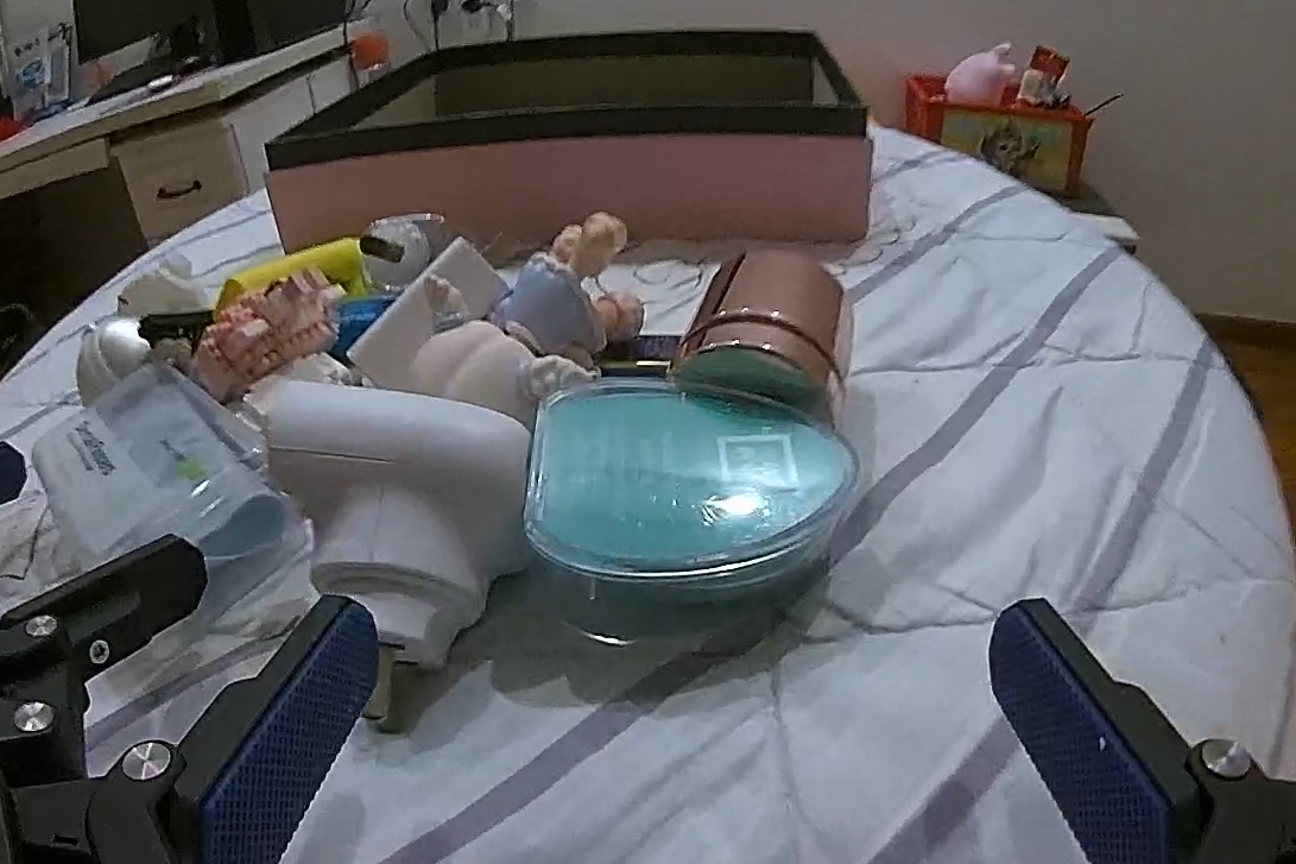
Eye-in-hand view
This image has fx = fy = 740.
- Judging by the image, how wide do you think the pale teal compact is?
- Approximately 0.061 m
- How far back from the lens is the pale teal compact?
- Approximately 0.143 m
